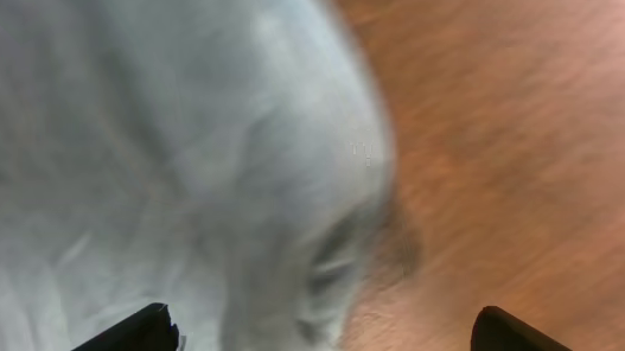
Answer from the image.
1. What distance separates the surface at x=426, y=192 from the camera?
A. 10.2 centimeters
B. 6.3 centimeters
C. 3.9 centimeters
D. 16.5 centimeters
A
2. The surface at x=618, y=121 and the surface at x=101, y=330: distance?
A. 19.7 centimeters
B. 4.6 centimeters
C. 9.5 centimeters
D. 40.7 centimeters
A
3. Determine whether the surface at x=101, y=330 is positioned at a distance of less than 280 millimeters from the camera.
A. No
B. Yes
B
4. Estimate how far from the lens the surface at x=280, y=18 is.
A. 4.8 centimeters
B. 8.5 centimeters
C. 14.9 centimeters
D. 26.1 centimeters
B
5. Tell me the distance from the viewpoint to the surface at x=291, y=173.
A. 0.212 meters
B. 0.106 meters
B
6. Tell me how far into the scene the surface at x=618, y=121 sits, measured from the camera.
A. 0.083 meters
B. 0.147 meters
A
